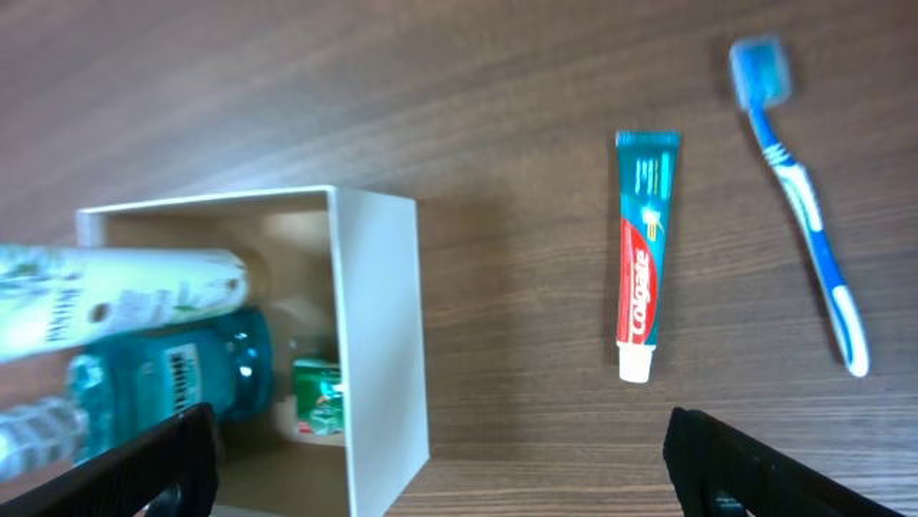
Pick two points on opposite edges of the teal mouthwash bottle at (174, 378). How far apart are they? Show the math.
Physical size ≈ 12.7 cm
Edge pixels: (78, 404), (271, 353)
Size in pixels = √((271 − 78)² + (404 − 353)²) = 200 px
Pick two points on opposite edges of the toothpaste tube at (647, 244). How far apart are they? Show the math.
Physical size ≈ 14.4 cm
Edge pixels: (647, 132), (647, 379)
Size in pixels = 379 − 132 = 247 px
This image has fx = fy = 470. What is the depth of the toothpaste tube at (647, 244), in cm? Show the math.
Distance = focal length × physical size / size in pixels = 470 × 14.4 / 247 = 27.4 cm
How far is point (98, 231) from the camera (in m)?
0.288
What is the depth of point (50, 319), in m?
0.227
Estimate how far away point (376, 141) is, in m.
0.332
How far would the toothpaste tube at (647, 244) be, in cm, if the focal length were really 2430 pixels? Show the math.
Distance = focal length × physical size / size in pixels = 2430 × 14.4 / 247 = 141.7 cm
